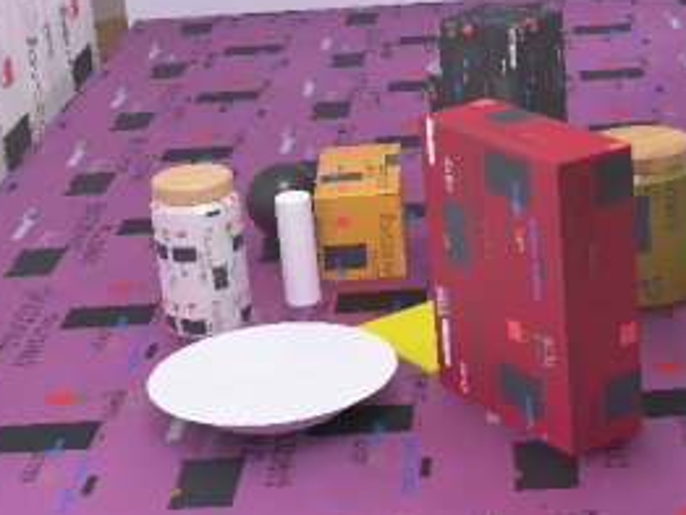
The distance between the lens and the plate near [273, 377] is 1.31 m.
The distance between the lens and the box near [360, 213] is 1.47 m.
The distance between the lens and the cylinder near [297, 247] is 1.43 m.
